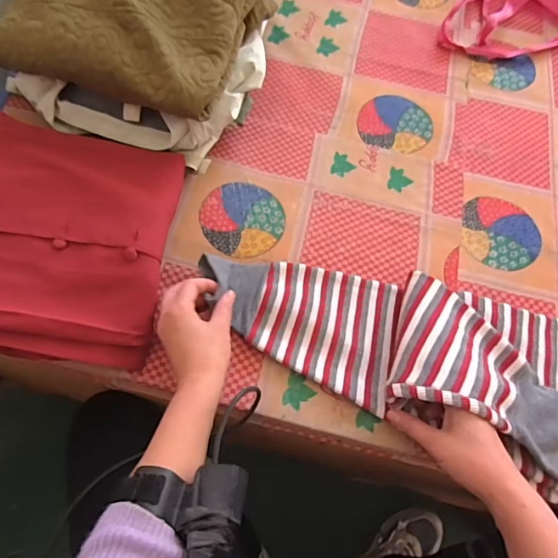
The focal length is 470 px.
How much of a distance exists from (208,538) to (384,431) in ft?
0.817

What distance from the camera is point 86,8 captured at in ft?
1.754

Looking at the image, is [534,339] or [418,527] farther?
[418,527]

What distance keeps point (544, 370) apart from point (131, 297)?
0.473 meters

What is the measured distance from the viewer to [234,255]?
23.45 inches

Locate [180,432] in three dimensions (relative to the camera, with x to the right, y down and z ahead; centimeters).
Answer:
(-8.5, 13.0, 40.2)

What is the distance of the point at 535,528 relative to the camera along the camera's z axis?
1.299 feet

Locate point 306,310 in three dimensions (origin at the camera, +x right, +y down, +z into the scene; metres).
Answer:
(0.031, 0.037, 0.567)

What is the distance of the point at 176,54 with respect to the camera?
1.767ft

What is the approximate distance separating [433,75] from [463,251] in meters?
0.322

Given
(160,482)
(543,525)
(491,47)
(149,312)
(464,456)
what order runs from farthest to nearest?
(491,47)
(149,312)
(464,456)
(543,525)
(160,482)

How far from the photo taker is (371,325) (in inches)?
22.44

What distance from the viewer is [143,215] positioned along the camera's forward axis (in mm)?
532

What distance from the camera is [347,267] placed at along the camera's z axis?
0.612 metres

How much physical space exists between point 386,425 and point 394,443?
2.0 cm

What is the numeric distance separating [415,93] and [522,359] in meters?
0.442

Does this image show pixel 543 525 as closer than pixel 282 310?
Yes

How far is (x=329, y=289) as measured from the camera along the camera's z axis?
585 mm

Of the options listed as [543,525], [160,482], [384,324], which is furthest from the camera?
[384,324]

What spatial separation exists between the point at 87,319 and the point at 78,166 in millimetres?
193

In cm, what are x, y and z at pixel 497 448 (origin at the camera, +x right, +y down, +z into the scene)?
(19.6, 15.3, 45.1)

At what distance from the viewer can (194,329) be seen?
1.528ft

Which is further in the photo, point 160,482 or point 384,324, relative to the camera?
point 384,324
